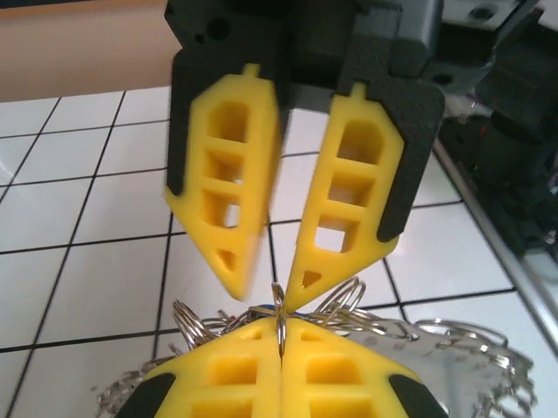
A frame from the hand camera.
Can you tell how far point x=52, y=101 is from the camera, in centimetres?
52.3 centimeters or so.

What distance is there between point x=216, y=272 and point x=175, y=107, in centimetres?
Straight line: 4.6 centimeters.

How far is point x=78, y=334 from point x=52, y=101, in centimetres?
Approximately 40.5 centimeters.

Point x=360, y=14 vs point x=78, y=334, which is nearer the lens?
Closer: point x=360, y=14

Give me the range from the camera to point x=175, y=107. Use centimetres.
Estimated at 9.0 centimeters.

